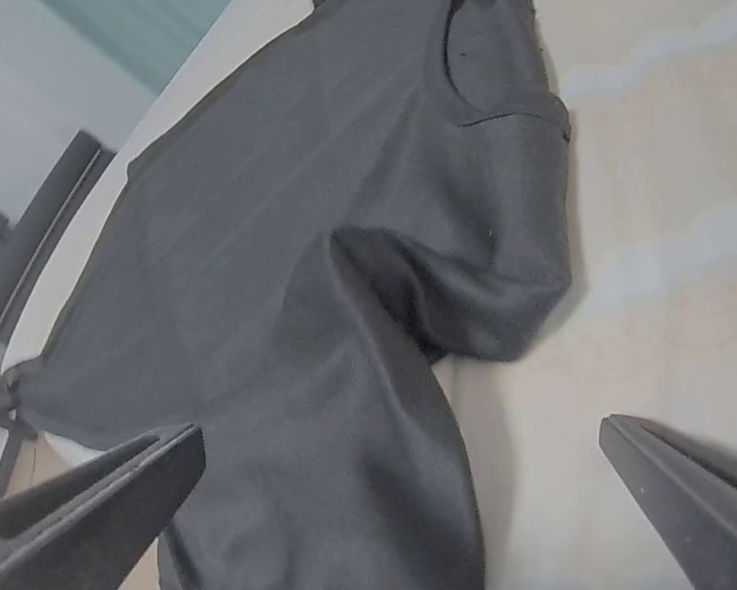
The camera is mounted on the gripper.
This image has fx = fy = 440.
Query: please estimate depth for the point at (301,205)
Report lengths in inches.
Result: 9.0 inches.
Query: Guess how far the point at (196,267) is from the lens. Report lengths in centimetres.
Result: 28.2 centimetres.
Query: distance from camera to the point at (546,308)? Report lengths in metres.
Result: 0.106 metres.
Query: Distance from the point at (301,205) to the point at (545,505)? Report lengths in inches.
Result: 7.2 inches.
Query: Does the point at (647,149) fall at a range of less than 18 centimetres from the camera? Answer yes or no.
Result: Yes.
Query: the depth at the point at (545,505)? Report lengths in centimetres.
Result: 9.5 centimetres.
